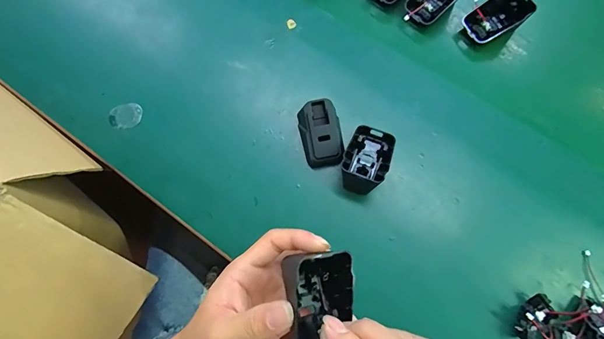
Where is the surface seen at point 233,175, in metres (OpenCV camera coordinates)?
(-0.073, 0.006, 0.385)

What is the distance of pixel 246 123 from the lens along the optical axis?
1.317 feet

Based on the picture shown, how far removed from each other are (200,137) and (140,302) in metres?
0.201

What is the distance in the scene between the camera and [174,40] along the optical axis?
43.5 cm

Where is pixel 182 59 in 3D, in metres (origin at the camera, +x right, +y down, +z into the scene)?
(-0.141, -0.131, 0.425)

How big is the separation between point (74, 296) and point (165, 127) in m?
0.195

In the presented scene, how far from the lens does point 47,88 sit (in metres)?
0.434

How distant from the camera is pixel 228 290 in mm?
263

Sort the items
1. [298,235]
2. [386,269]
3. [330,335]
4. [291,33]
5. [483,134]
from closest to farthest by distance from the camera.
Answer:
1. [330,335]
2. [298,235]
3. [386,269]
4. [483,134]
5. [291,33]

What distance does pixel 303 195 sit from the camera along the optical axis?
0.377 meters

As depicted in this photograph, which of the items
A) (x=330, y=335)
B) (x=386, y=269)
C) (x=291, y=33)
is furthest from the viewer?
(x=291, y=33)

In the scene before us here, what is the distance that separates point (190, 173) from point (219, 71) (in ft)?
0.411

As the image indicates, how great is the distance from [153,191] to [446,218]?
0.309m

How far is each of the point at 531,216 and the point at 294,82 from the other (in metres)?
0.287

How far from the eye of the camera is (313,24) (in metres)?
0.436

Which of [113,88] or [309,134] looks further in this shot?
[113,88]

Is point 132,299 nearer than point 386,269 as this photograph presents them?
No

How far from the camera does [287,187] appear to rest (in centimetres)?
37.8

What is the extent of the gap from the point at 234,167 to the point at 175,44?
0.175 m

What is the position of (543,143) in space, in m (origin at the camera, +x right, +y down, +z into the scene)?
(0.258, -0.028, 0.385)

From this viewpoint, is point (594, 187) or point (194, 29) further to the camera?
point (194, 29)

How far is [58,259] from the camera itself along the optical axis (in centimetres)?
34.6

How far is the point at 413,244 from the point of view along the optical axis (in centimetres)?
35.9
